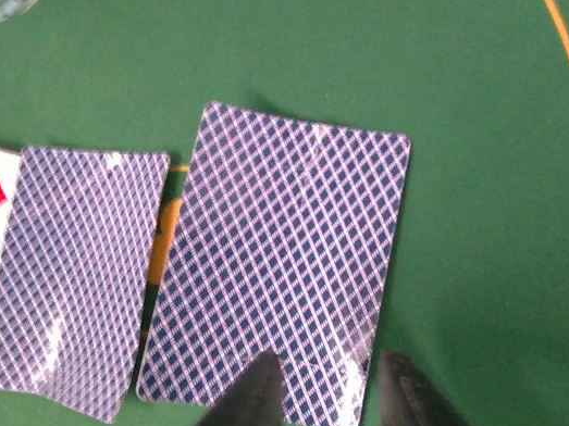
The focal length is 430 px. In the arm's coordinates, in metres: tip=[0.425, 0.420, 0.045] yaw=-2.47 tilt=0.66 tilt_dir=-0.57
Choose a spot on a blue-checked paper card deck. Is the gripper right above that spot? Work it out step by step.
Blue-checked paper card deck: at (277, 264)
Spot straight below the gripper: (349, 365)
Gap right in the picture ≈ -0.021 m
Gap up in the picture ≈ 0.027 m
Picture right, in the arm's axes = (cos(yaw), sin(yaw)) = (cos(-2.47), sin(-2.47)) = (-0.783, -0.622)
Picture up, in the arm's axes = (-sin(yaw), cos(yaw)) = (0.622, -0.783)
Move = gap right · picture right + gap up · picture up = -0.021 · (-0.783, -0.622) + 0.027 · (0.622, -0.783) = (0.033, -0.008) m
New position = tip + move = (0.425, 0.420) + (0.033, -0.008) = (0.458, 0.412) m
Length of the move = √(0.033² + (-0.008)²) = 0.034 m
Lined up (within 0.02 m)? 0.034 ≥ 0.02, so no
